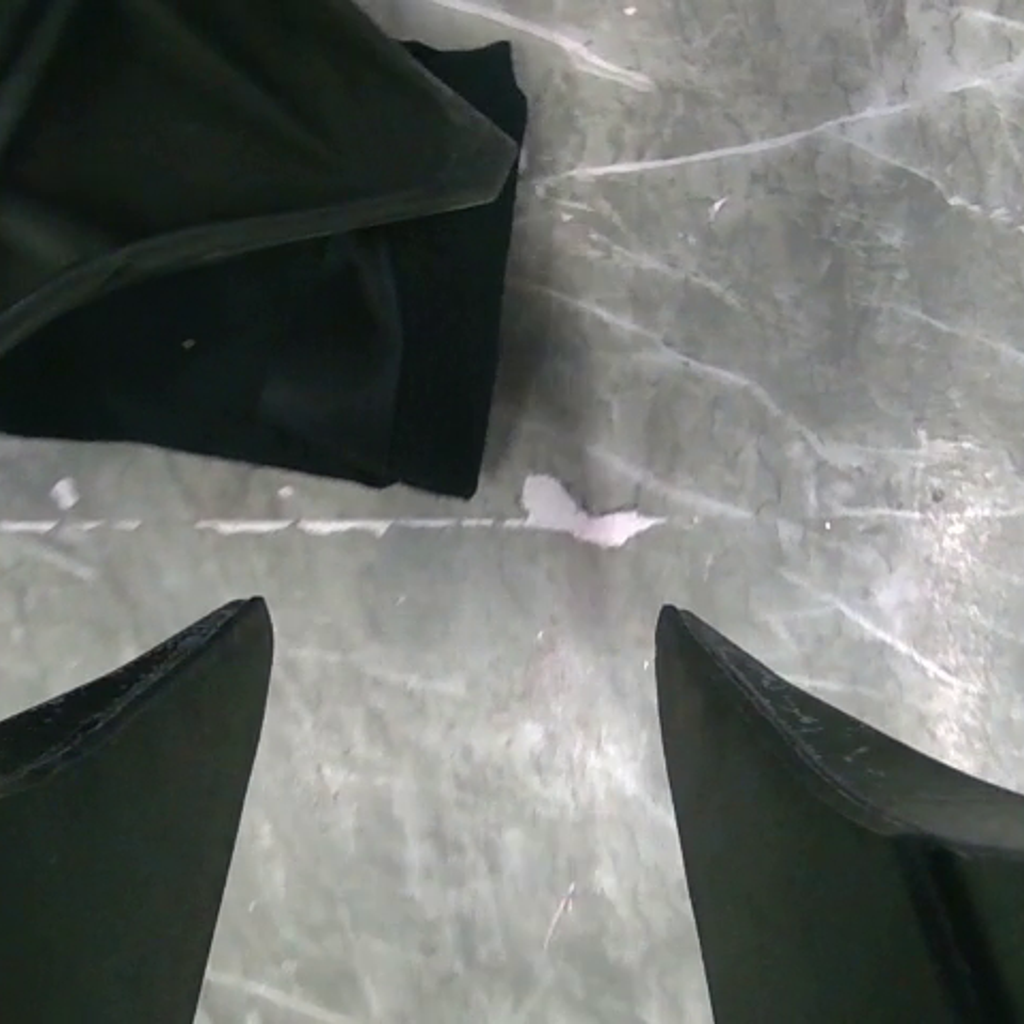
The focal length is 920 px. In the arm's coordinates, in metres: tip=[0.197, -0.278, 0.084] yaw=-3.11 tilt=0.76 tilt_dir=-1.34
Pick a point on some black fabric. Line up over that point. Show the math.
Black fabric: at (297, 357)
Going straight down, the gripper lands at: (530, 547)
Gap right in the picture ~ -0.052 m
Gap up in the picture ~ 0.044 m
Picture right, in the arm's axes = (cos(yaw), sin(yaw)) = (cos(-3.11), sin(-3.11)) = (-1.000, -0.032)
Picture up, in the arm's axes = (-sin(yaw), cos(yaw)) = (0.032, -1.000)
Move = gap right * picture right + gap up * picture up = -0.052 * (-1.000, -0.032) + 0.044 * (0.032, -1.000) = (0.053, -0.042) m
Target = tip + move = (0.197, -0.278) + (0.053, -0.042) = (0.250, -0.320) m
Length of the move = sqrt(0.053**2 + (-0.042)**2) = 0.068 m
Lined up before moving (within 0.02 m)? 0.068 >= 0.02, so no
